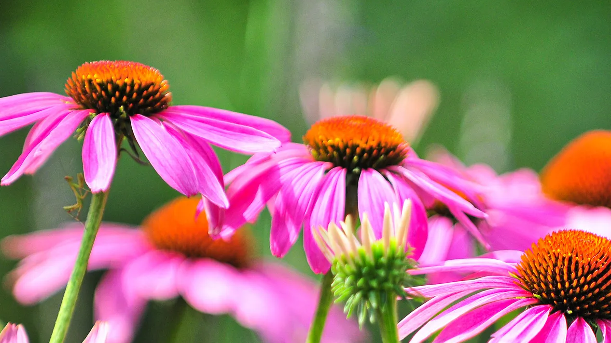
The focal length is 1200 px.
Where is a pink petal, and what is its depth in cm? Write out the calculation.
Position in the image: (229, 128)
Opposite edges: (163, 113), (286, 141)
Size in pixels = sqrt((286 - 163)^2 + (141 - 113)^2) = 126 px
Physical size: about 3.7 cm
Distance from the camera = focal length * physical size / size in pixels = 1200 * 3.7 / 126 = 35.2 cm
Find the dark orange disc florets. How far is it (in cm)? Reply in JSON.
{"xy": [580, 275], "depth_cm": 32.4}
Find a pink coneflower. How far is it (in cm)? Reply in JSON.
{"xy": [569, 326], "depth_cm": 31.7}
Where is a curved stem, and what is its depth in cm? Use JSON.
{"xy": [79, 269], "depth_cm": 31.0}
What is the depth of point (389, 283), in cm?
27.7
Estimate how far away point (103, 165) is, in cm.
31.0
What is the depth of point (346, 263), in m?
0.281
